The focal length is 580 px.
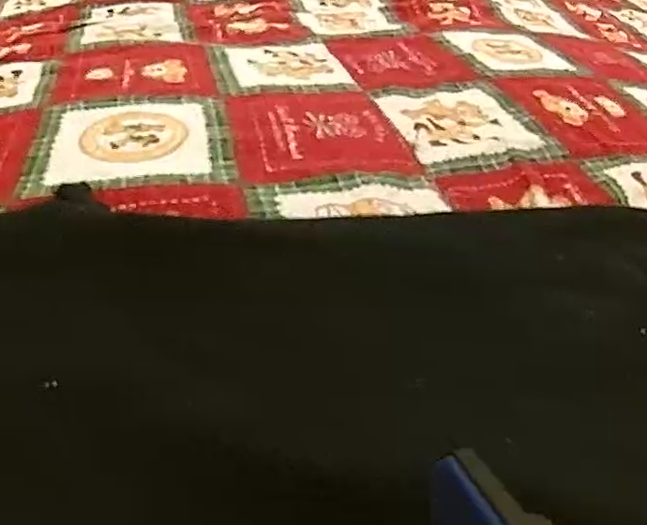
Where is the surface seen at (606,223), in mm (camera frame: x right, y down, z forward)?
(123, -17, 226)

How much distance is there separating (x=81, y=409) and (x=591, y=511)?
14.8cm

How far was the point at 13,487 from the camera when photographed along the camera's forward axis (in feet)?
0.413

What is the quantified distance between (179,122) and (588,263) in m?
0.200

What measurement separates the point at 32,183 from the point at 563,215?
0.747 ft

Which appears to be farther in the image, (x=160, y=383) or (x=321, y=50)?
(x=321, y=50)

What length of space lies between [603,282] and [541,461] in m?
0.083

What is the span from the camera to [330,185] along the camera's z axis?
24.3 cm

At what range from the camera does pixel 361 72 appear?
35.7cm

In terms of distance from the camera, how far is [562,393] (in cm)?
16.5

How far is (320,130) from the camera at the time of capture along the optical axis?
283 mm

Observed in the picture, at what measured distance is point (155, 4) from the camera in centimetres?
46.7

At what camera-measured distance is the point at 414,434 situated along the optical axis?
0.152 m

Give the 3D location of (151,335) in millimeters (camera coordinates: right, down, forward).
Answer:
(-51, 22, 164)

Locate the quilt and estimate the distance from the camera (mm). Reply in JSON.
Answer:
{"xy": [299, 117], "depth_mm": 291}

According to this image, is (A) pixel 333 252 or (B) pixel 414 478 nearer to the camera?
(B) pixel 414 478

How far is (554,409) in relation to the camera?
0.161 metres

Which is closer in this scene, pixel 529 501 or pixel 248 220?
pixel 529 501
